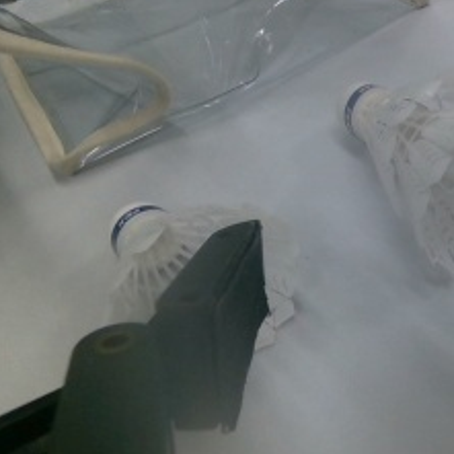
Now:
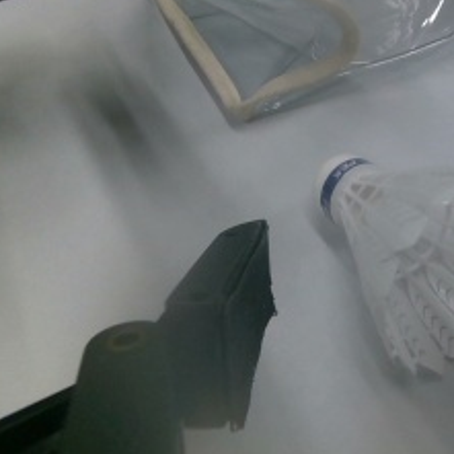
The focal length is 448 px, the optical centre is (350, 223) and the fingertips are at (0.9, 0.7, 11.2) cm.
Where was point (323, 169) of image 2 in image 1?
[113, 219]
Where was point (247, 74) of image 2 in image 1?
[77, 126]
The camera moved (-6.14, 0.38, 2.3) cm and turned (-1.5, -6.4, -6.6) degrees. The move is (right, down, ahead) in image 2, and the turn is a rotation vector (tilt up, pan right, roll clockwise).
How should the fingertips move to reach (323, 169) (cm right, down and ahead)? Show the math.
Same point in image 1: (113, 219)
Lens distortion: small
With the camera's turn undone = (113, 219) rotated by (1.5, 6.4, 6.6) degrees = (176, 185)
Shift in x = 176 - 323 = -147 px
Pixels from centre = 176 - 350 = -174 px
Depth = (focal length * move right - pixels from centre * move ahead) / shift = (448 * (-6.14) - (-174) * 2.3) / (-147) = (-2750.72 - (-400.2)) / (-147) = -2350.52 / (-147) = 16.0 cm
Right of the camera = (x - centre x) * depth / focal length = (323 - 350) * 16.0 / 448 = -1.0 cm
Down from the camera = (y - centre y) * depth / focal length = (169 - 223) * 16.0 / 448 = -1.9 cm
Offset = (right, down, depth) - fingertips = (-1.0, -1.9, 16.0) - (0.9, 0.7, 11.2) = (-1.9, -2.6, 4.8) cm
Between the fingers? no
